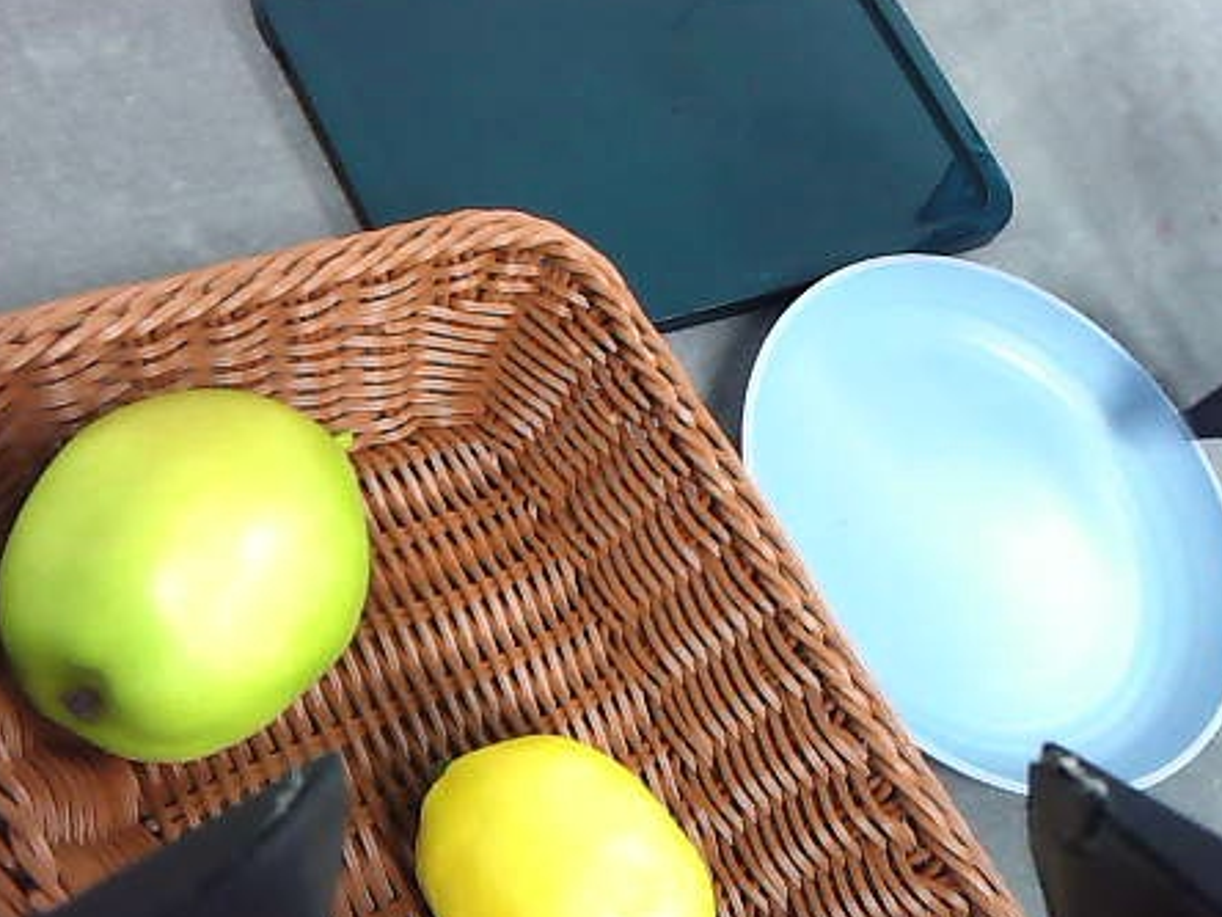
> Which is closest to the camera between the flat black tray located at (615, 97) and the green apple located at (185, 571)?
I'd say the green apple.
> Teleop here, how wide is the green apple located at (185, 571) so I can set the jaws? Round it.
7 centimeters, roughly.
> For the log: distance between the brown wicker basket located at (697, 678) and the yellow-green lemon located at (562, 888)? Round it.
I get 9 centimeters.
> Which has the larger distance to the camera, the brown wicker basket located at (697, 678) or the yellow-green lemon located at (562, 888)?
That would be the brown wicker basket.
